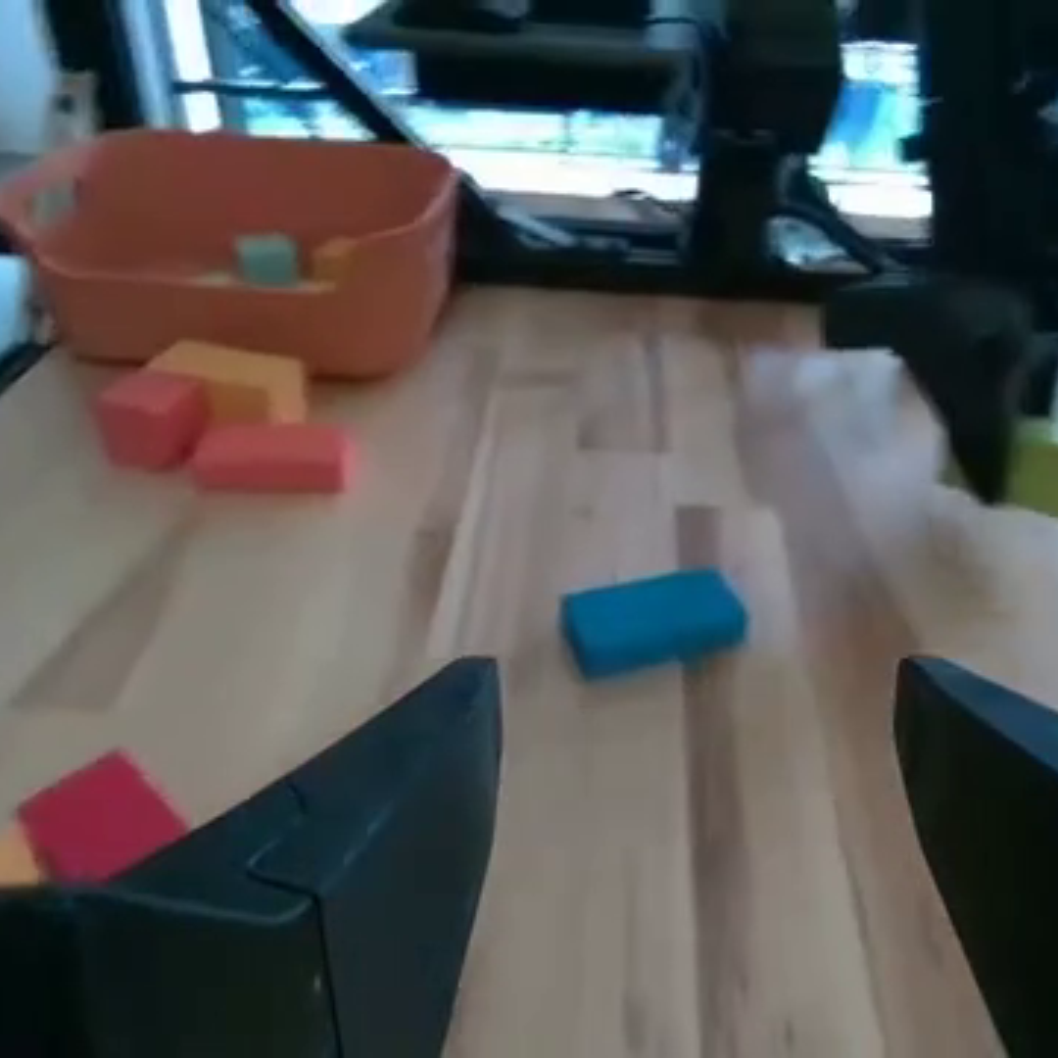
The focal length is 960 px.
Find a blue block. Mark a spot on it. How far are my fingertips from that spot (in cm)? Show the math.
Where the fingertips would meet: at (716, 695), depth ≈ 10.9 cm
Blue block: at (665, 618), depth ≈ 32.7 cm
Forward = object depth - fingertip depth = 32.7 - 10.9 = 21.8 cm
Right of the fingertips ≈ 0.4 cm
Down from the fingertips ≈ 1.1 cm
Total distance = √(forward² + right² + down²) = √(21.8² + 0.4² + 1.1²) = 21.8 cm
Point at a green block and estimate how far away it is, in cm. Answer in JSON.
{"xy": [1056, 468], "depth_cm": 37.6}
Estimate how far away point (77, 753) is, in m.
0.283
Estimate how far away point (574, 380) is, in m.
0.490
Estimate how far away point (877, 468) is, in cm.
44.0
